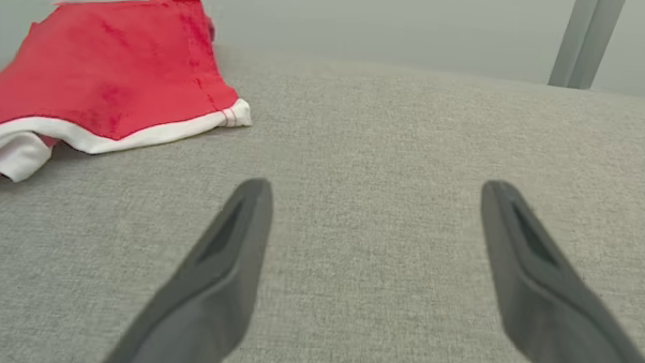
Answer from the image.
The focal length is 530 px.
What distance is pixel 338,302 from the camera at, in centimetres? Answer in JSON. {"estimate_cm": 22.7}
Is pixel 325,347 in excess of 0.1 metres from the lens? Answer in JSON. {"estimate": true}
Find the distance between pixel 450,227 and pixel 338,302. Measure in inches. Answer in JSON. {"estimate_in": 3.1}
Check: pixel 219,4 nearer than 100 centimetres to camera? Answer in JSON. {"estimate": true}
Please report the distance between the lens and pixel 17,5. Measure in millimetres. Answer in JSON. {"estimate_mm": 731}
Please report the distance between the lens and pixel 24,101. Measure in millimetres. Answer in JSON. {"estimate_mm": 283}
